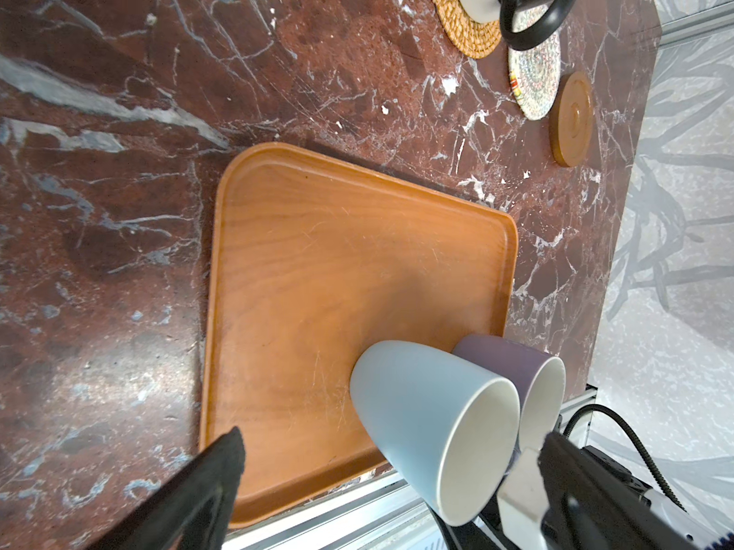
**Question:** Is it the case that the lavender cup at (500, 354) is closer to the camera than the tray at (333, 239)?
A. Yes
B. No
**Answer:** B.

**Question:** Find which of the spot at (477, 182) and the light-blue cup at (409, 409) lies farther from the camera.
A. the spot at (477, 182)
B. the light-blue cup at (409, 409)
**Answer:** A.

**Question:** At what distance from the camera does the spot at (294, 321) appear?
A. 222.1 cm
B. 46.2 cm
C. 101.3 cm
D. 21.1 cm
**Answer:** D.

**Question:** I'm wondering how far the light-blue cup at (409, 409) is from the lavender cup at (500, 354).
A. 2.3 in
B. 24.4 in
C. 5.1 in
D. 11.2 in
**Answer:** C.

